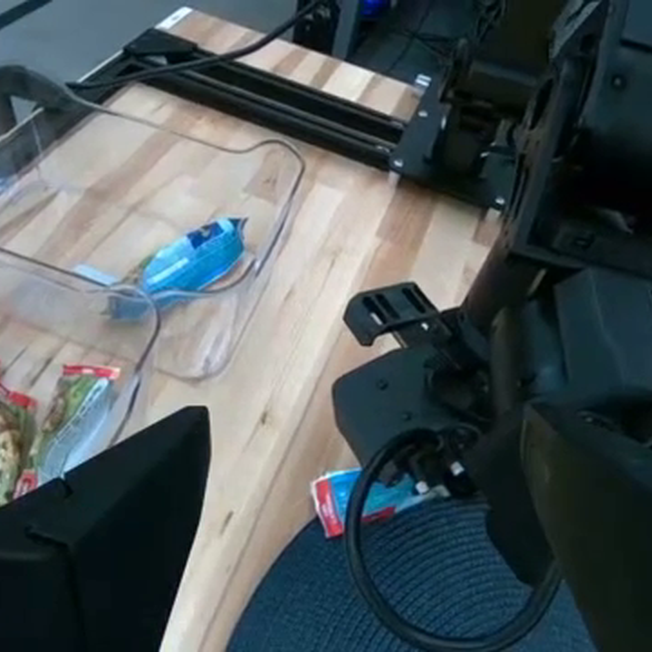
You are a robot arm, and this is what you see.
How far forward along the tool axis does the multicoloured wrapper at <86, 386> sit relative to the gripper's fingertips?
[1] 19.0 inches
[2] 4.6 inches
[3] 9.4 inches
=> [3] 9.4 inches
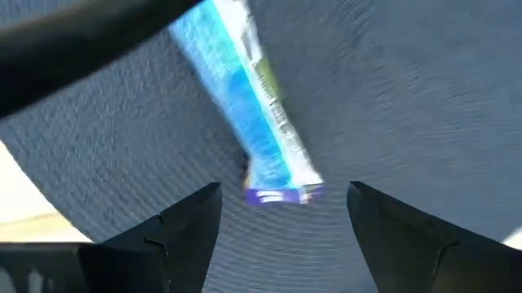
How far forward along the tool axis does the multicoloured wrapper sit relative to the gripper's fingertips?
=> 1.2 inches
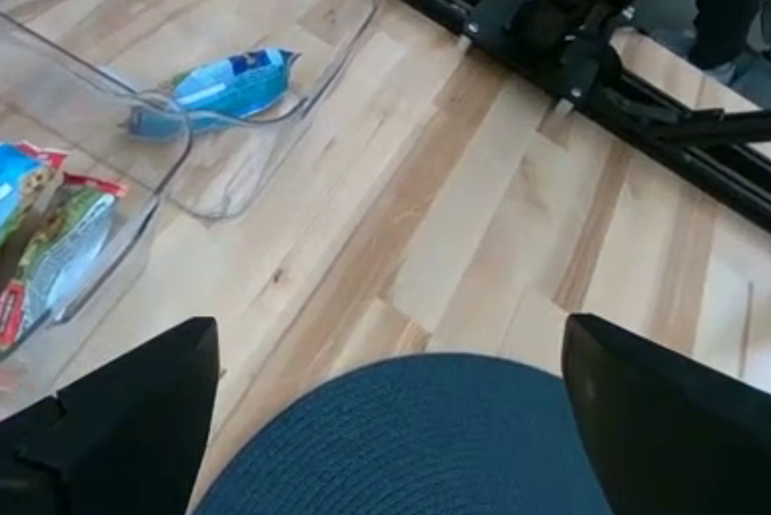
How far forward along the tool axis does the multicoloured wrapper at <237, 87> sit relative to the gripper's fingertips?
[1] 7.6 inches
[2] 14.1 inches
=> [2] 14.1 inches
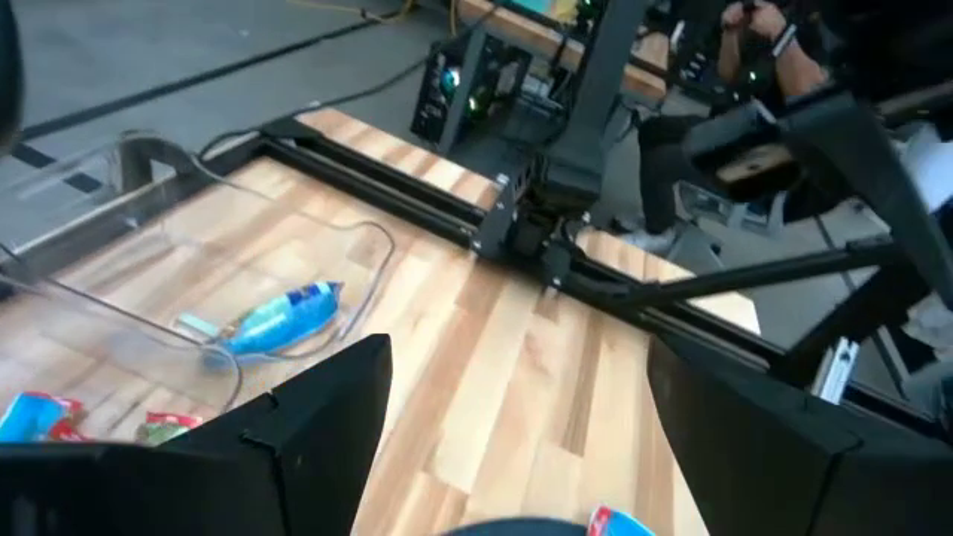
How far forward along the tool axis does the multicoloured wrapper at <157, 429> sit relative to the gripper's fingertips?
[1] 6.7 inches
[2] 9.6 inches
=> [1] 6.7 inches
